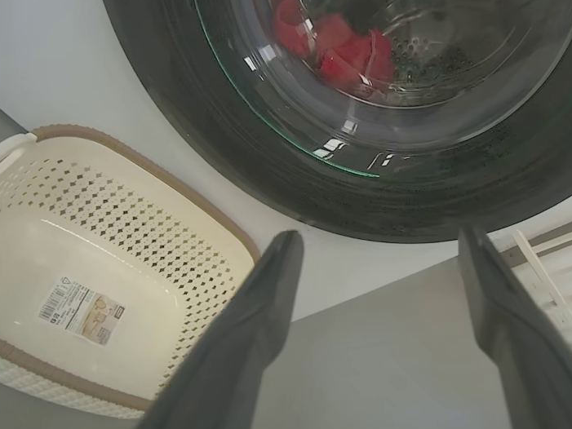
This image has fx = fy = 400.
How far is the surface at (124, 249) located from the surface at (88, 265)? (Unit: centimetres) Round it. 4 centimetres
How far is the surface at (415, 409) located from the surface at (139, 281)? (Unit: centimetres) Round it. 63 centimetres
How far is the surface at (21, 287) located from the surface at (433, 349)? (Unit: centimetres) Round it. 86 centimetres
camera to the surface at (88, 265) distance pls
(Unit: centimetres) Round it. 53 centimetres
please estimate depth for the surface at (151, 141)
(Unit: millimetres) 482 millimetres
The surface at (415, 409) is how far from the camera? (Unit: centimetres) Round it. 85 centimetres
